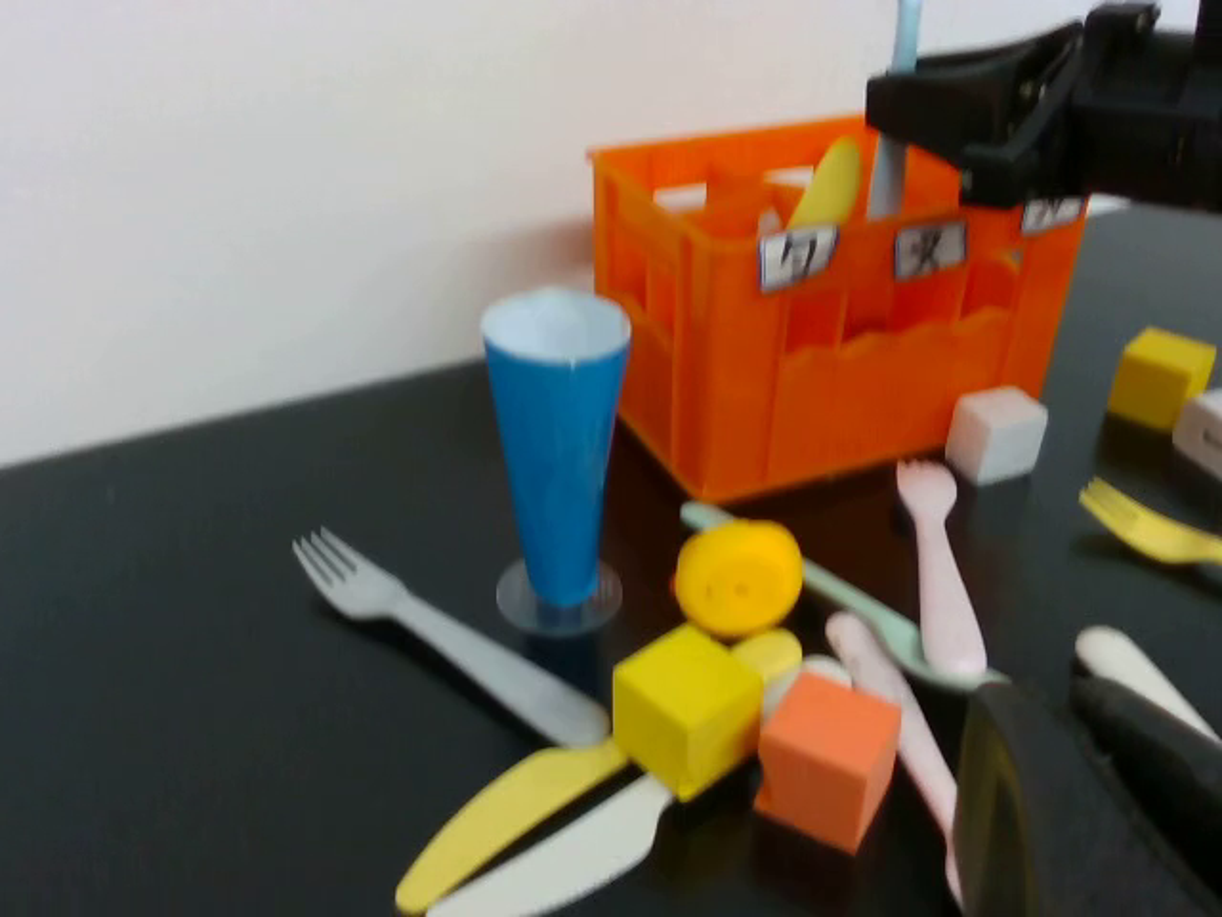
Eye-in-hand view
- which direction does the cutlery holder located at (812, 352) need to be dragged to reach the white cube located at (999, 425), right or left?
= right
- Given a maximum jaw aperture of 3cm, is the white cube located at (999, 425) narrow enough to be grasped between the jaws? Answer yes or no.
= no
